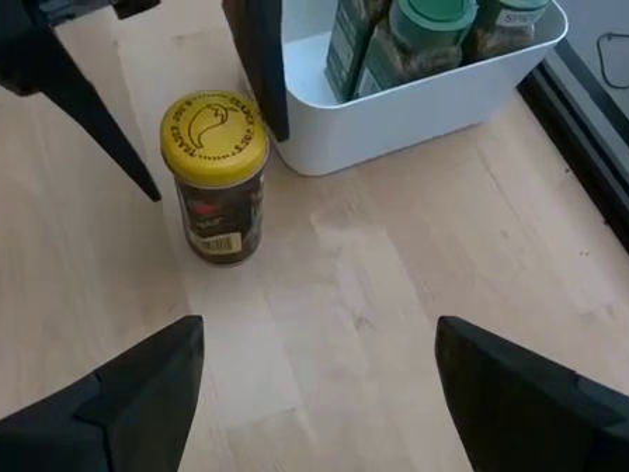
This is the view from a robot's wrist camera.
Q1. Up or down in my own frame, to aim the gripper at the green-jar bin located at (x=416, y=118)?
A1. up

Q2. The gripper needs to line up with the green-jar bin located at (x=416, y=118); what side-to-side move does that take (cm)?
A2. right: 7.9

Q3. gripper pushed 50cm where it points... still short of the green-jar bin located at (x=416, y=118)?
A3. No

